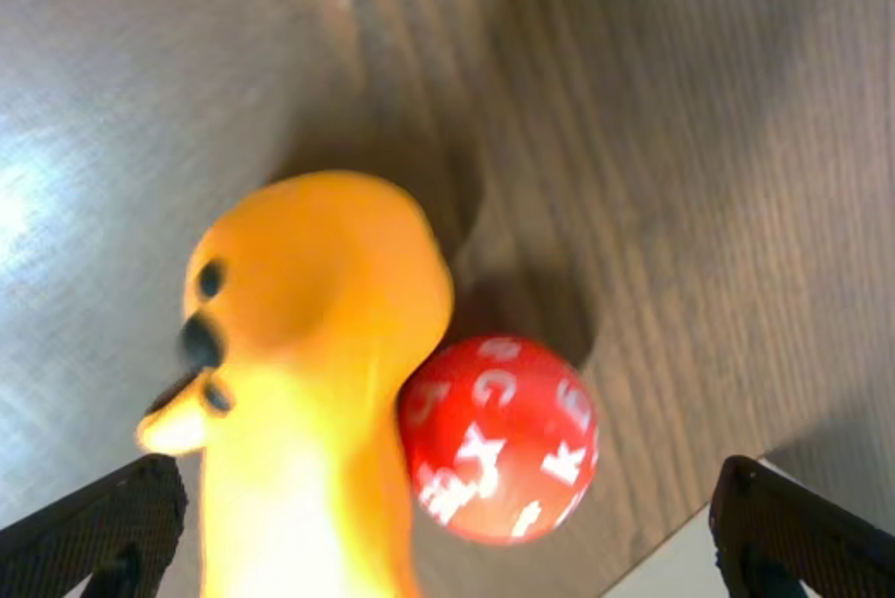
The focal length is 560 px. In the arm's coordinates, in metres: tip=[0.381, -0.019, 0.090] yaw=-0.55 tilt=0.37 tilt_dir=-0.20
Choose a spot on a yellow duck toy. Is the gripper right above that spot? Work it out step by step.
Yellow duck toy: at (320, 285)
Spot straight below the gripper: (371, 374)
Gap right in the image ≈ -0.011 m
Gap up in the image ≈ 0.023 m
Image right, in the arm's axes = (cos(yaw), sin(yaw)) = (cos(-0.55), sin(-0.55)) = (0.853, -0.523)
Image up, in the arm's axes = (-sin(yaw), cos(yaw)) = (0.523, 0.853)
Move = gap right * image right + gap up * image up = -0.011 * (0.853, -0.523) + 0.023 * (0.523, 0.853) = (0.003, 0.025) m
Target = tip + move = (0.381, -0.019) + (0.003, 0.025) = (0.384, 0.006) m
Distance to move = sqrt(0.003^2 + 0.025^2) = 0.025 m
Lined up (within 0.02 m)? 0.025 >= 0.02, so no
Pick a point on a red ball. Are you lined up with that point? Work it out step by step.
Red ball: at (496, 411)
Spot straight below the gripper: (371, 374)
Gap right in the image ≈ 0.038 m
Gap up in the image ≈ -0.021 m
Image right, in the arm's axes = (cos(yaw), sin(yaw)) = (cos(-0.55), sin(-0.55)) = (0.853, -0.523)
Image up, in the arm's axes = (-sin(yaw), cos(yaw)) = (0.523, 0.853)
Move = gap right * image right + gap up * image up = 0.038 * (0.853, -0.523) + (-0.021) * (0.523, 0.853) = (0.021, -0.038) m
Target = tip + move = (0.381, -0.019) + (0.021, -0.038) = (0.402, -0.057) m
Distance to move = sqrt(0.021^2 + (-0.038)^2) = 0.043 m
Lined up (within 0.02 m)? 0.043 >= 0.02, so no
